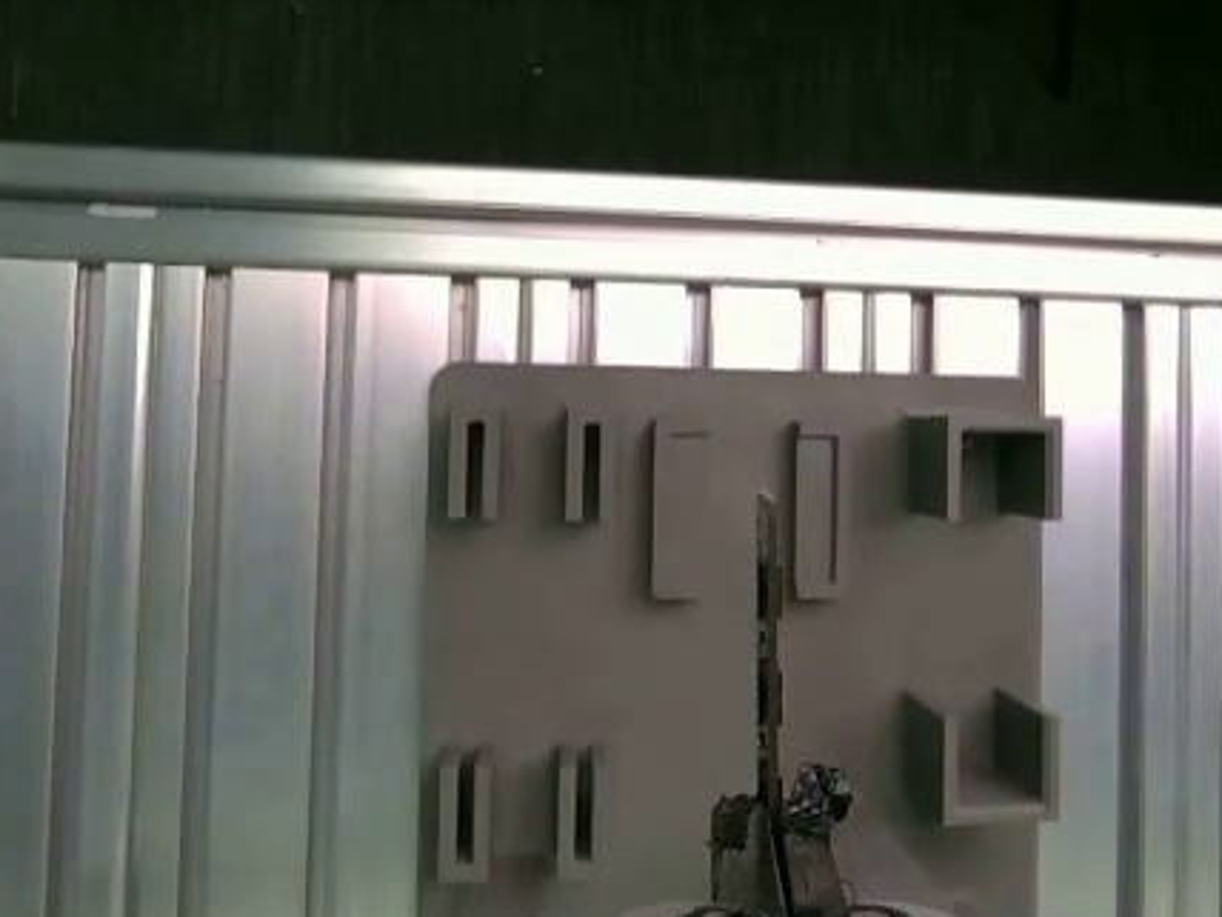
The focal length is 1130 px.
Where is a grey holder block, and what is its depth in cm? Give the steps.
Location: (966, 784)
Edges: (903, 762), (1054, 757)
Span in the image = √((1054 - 903)² + (762 - 757)²) = 151 px
Real span ≈ 5.0 cm
Depth = focal length × real span / span in the image = 1130 × 5.0 / 151 = 37.4 cm
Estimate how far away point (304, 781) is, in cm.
36.1
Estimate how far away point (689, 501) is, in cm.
36.5
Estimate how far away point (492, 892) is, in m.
0.36
